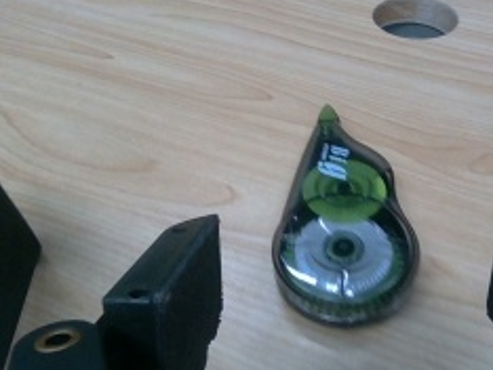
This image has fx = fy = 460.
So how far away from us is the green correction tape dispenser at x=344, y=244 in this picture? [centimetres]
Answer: approximately 15.3cm
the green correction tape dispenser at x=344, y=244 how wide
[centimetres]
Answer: approximately 5.0cm
